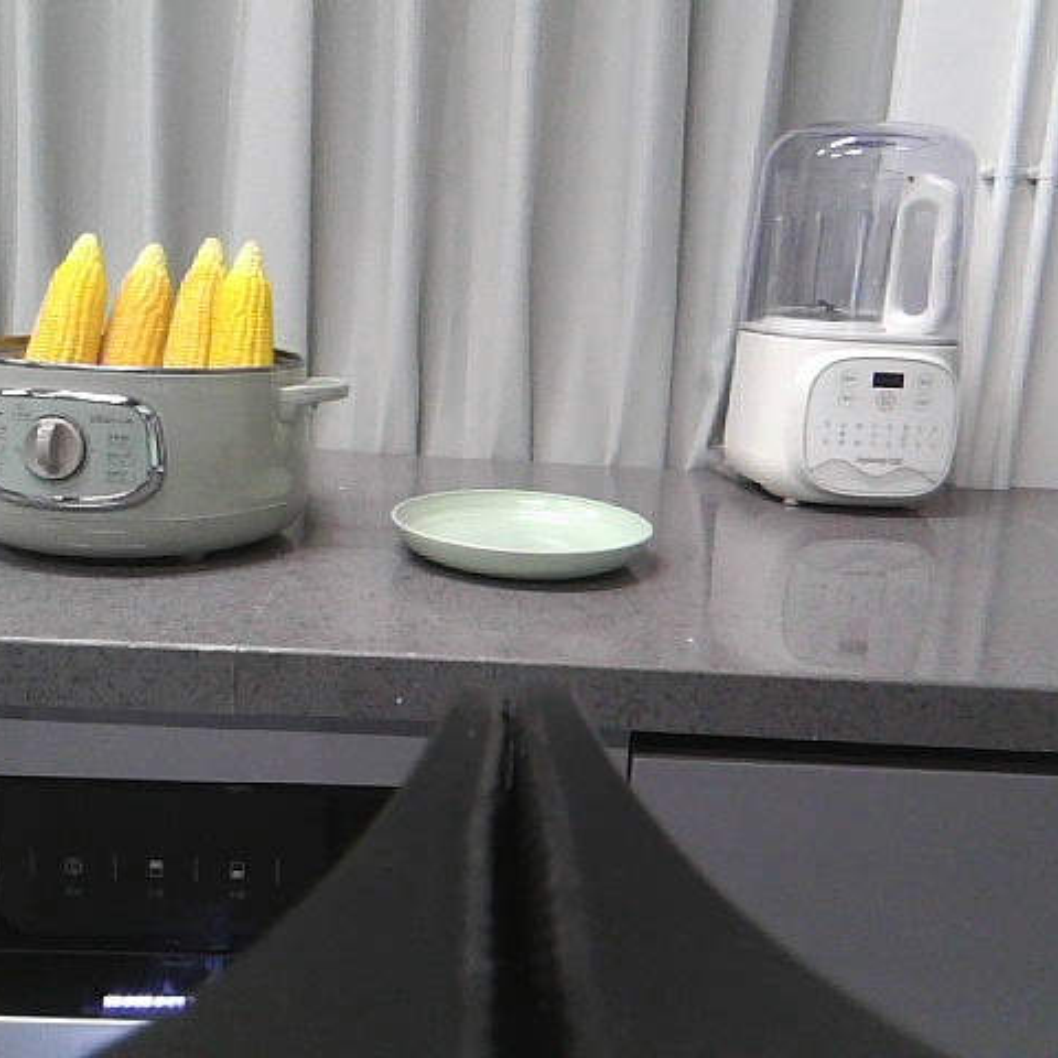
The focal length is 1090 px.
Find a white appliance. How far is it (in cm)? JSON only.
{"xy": [840, 406], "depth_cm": 101.2}
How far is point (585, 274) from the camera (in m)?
1.22
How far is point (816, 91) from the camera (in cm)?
120.1
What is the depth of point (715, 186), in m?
1.21
